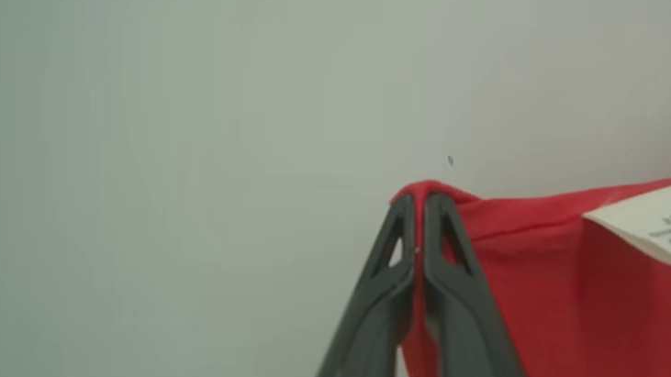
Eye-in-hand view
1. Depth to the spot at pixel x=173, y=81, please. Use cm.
About 32.8 cm.
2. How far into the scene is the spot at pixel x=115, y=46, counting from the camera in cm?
About 32.7 cm.
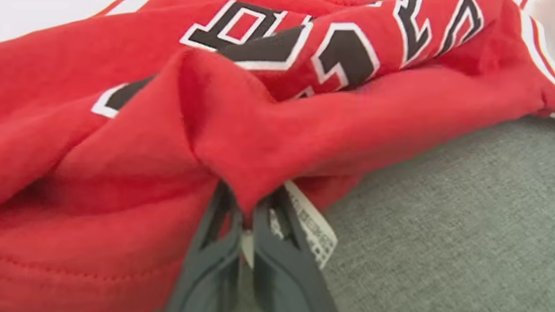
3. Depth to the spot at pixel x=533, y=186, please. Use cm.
About 20.3 cm.
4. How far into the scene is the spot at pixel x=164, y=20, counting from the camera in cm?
About 18.0 cm.
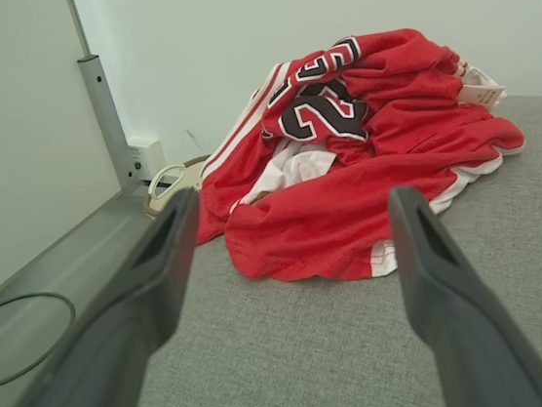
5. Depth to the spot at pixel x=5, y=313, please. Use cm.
About 84.8 cm.
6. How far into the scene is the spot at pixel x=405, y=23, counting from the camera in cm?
About 69.0 cm.
